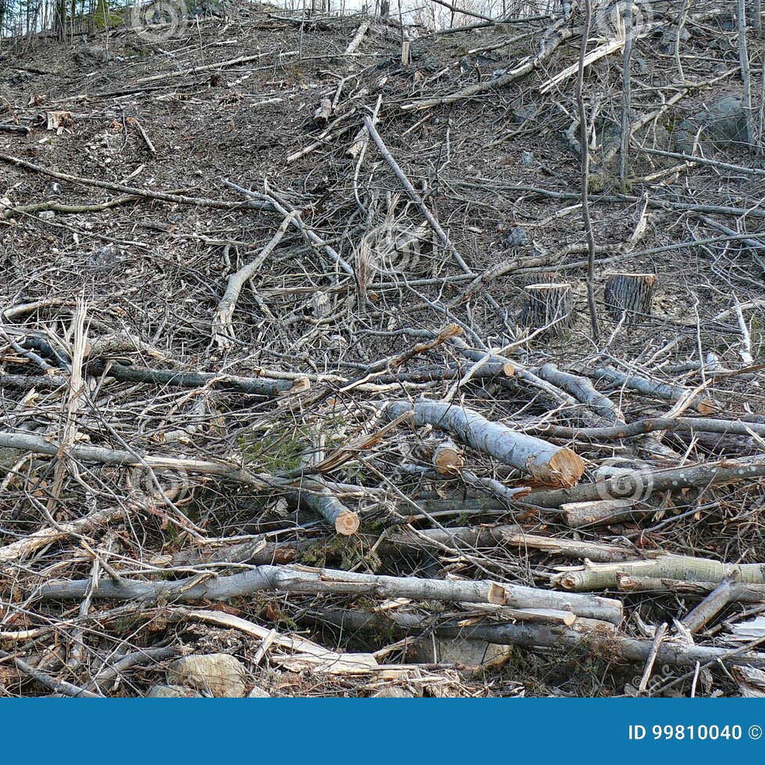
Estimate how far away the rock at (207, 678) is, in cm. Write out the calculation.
Edge pixels: (167, 675), (246, 675)
True size ≈ 25.6 cm
Apparent size = 246 - 167 = 79 px
Focal length ≈ 930 px
Distance = focal length * true size / apparent size = 930 * 25.6 / 79 = 301.4 cm
